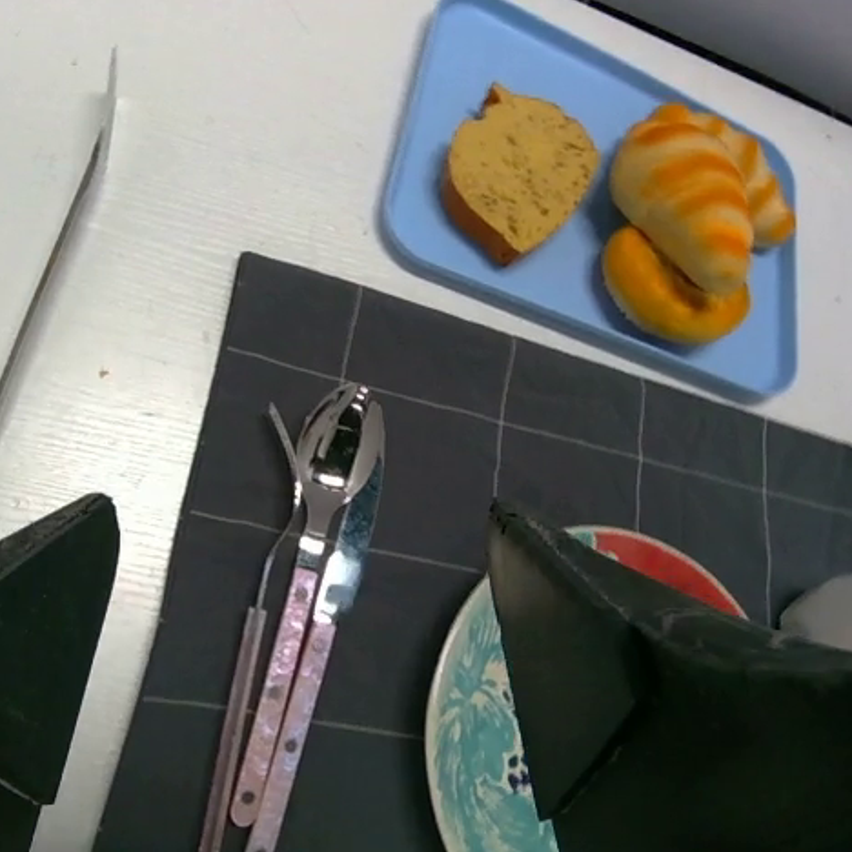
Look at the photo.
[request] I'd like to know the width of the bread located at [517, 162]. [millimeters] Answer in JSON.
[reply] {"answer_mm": 87}
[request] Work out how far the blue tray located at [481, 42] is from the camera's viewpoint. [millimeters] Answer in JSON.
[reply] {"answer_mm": 497}
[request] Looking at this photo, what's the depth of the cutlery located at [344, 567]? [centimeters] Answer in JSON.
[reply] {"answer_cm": 35.7}
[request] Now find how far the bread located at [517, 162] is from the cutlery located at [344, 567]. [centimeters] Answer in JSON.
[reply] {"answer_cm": 27.5}
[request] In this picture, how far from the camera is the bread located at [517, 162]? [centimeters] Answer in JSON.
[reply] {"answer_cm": 44.5}
